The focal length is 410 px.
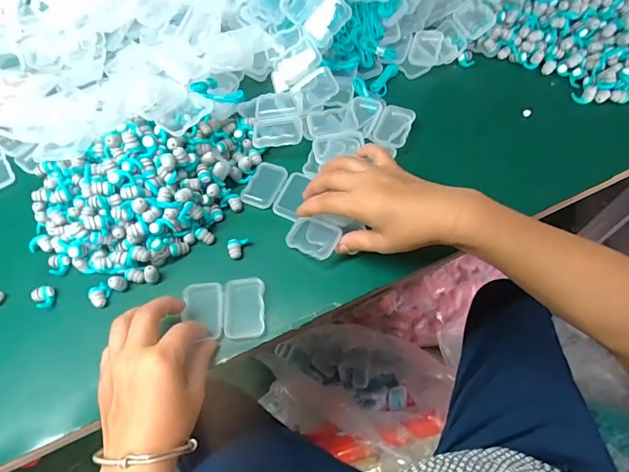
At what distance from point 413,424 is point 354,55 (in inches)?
19.72

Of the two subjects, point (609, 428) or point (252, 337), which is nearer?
point (252, 337)

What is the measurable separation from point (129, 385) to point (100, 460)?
0.050 metres

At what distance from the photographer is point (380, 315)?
102.1 centimetres

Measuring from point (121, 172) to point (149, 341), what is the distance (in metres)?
0.171

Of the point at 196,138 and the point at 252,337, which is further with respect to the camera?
the point at 196,138

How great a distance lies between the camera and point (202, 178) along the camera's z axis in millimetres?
422

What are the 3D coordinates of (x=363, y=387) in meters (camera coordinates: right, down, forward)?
(0.100, 0.309, 0.839)

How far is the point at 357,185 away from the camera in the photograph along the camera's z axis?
0.366 metres

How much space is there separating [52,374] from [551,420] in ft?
1.725

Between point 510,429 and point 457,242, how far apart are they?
290 millimetres

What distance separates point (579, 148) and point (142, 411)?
0.584m

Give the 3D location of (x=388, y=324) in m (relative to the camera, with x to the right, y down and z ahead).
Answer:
(0.184, 0.219, 1.020)

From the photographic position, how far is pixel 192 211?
0.404 meters

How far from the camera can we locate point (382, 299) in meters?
1.002

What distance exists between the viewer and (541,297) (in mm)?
343

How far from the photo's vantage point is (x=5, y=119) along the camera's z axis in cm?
49.3

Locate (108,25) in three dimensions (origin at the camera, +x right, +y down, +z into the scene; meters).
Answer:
(-0.269, -0.276, 0.542)

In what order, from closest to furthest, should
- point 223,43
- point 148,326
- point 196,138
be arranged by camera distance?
point 148,326
point 196,138
point 223,43

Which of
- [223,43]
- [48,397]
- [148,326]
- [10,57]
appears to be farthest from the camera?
[10,57]

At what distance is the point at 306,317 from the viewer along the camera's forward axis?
0.387 m

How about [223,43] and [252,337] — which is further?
[223,43]

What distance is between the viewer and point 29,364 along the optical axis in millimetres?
377
